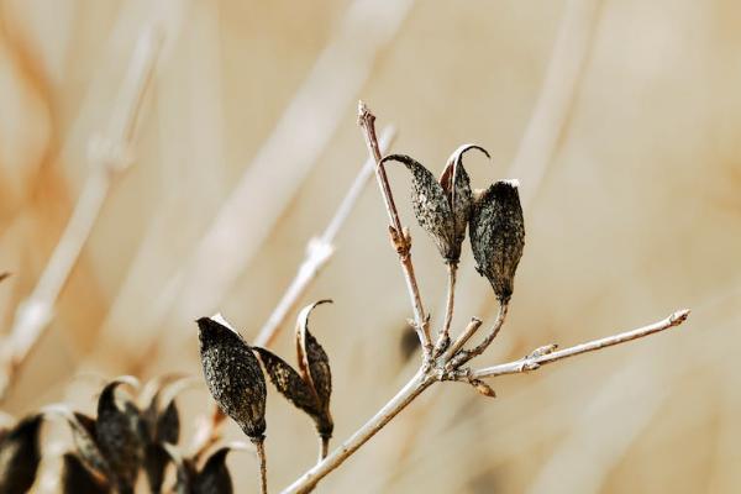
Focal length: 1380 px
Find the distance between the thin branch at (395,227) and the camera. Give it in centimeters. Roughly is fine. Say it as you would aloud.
fifteen centimetres
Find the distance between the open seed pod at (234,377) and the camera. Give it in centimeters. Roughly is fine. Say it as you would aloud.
fifteen centimetres
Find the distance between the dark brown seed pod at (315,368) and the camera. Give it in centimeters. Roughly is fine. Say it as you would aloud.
sixteen centimetres
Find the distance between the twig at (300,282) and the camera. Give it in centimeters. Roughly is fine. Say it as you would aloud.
nineteen centimetres
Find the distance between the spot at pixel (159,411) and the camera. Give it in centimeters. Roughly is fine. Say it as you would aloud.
eighteen centimetres
